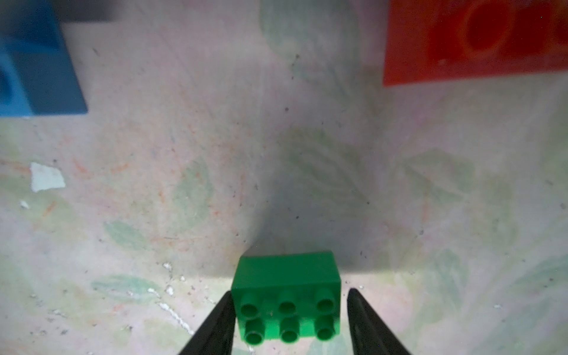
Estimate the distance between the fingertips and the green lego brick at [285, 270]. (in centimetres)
1.4cm
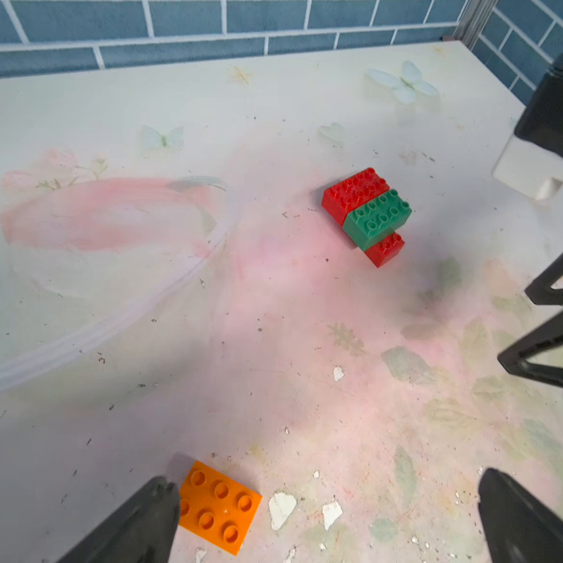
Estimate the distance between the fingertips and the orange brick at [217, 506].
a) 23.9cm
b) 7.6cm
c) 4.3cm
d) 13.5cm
d
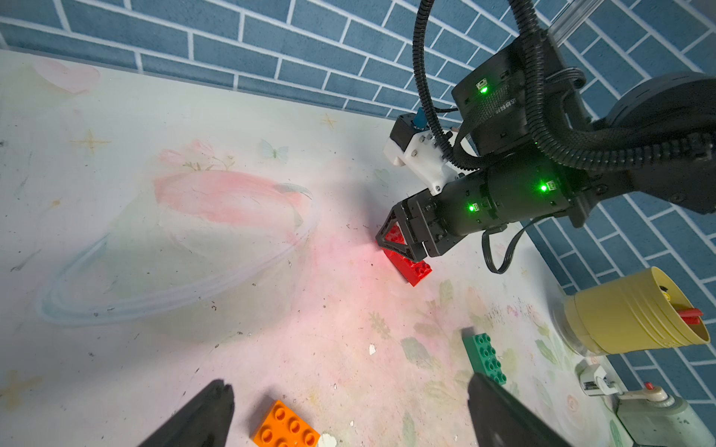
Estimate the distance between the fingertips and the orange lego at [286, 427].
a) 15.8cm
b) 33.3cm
a
